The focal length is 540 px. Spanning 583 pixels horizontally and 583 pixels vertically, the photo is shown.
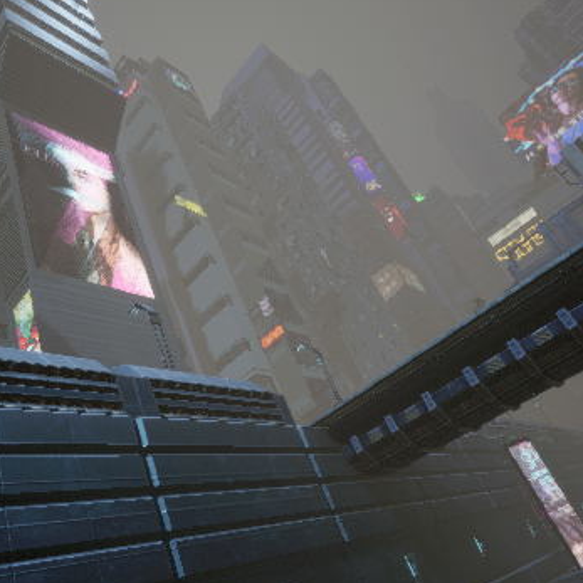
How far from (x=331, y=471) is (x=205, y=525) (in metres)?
5.77

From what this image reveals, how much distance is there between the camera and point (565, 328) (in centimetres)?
1402

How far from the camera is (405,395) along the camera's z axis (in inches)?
627

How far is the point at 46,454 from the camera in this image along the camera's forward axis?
932 centimetres

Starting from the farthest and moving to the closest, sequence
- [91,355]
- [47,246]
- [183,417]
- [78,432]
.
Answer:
[47,246]
[91,355]
[183,417]
[78,432]

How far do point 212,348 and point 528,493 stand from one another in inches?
1452

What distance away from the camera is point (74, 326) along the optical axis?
89.7 ft

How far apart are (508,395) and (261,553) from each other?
799 centimetres

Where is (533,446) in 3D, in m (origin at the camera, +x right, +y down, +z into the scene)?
(14.76, 9.70, 34.02)

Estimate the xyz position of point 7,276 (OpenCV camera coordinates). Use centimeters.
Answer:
(-1597, -81, 2893)

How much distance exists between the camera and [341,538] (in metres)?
14.1

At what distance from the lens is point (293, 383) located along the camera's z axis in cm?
5408

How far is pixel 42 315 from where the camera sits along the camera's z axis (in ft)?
86.0

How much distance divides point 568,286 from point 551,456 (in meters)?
26.3

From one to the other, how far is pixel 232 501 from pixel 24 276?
2124 centimetres

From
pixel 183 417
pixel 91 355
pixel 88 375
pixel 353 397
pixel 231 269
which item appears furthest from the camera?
pixel 231 269

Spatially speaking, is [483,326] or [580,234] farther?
[580,234]

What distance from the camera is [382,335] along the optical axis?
69385 mm

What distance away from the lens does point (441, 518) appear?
1911cm

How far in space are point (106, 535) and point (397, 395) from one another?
952 cm

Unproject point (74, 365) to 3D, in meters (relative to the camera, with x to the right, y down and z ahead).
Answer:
(-5.06, 1.74, 11.95)

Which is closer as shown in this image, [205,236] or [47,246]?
[47,246]

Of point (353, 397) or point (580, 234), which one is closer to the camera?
point (353, 397)
